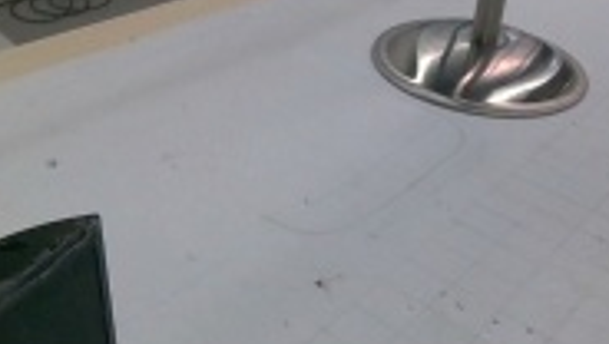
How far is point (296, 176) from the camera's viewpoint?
1.224 feet

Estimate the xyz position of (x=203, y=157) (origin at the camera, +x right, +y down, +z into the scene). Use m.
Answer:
(-0.051, -0.007, 0.385)

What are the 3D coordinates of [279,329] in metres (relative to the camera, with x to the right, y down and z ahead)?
(-0.009, 0.062, 0.284)

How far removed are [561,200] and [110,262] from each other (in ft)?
0.74

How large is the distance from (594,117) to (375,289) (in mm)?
227

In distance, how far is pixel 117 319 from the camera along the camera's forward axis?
0.29 m

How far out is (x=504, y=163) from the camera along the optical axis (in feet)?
1.29

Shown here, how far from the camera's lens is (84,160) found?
14.86 inches

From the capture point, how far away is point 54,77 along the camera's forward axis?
450mm

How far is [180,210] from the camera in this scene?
1.135 ft

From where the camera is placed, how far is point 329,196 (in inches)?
14.15

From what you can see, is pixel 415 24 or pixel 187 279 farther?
pixel 415 24

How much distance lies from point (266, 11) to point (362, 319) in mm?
326

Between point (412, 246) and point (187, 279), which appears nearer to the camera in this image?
point (187, 279)

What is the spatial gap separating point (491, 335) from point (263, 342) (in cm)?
9.2

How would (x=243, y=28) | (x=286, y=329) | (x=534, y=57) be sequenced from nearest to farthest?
1. (x=286, y=329)
2. (x=534, y=57)
3. (x=243, y=28)

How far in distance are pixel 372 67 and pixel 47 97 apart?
0.20 metres

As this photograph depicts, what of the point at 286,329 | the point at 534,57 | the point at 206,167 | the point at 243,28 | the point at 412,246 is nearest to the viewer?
the point at 286,329

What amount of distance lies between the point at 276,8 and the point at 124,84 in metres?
0.16

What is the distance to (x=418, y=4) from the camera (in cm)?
58.7

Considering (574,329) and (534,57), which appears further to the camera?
(534,57)

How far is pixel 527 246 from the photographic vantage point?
33.2cm

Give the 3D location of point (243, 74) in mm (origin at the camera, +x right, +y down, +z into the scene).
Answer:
(-37, -61, 467)
